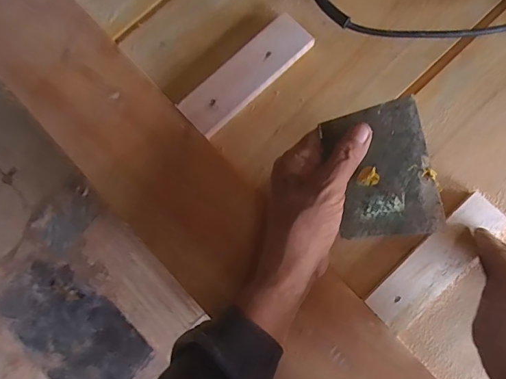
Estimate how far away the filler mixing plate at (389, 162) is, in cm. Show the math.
Endpoints: (370, 106), (402, 235)
Actual size ≈ 11.4 cm
Size in pixels = √((402 − 370)² + (235 − 106)²) = 133 px
Focal length ≈ 400 px
Depth = focal length × actual size ÷ size in pixels = 400 × 11.4 ÷ 133 = 34.3 cm
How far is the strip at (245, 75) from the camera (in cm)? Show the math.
Endpoints: (192, 122), (301, 25)
Actual size ≈ 15.2 cm
Size in pixels = √((301 − 192)² + (122 − 25)²) = 146 px
Depth = focal length × actual size ÷ size in pixels = 400 × 15.2 ÷ 146 = 41.6 cm
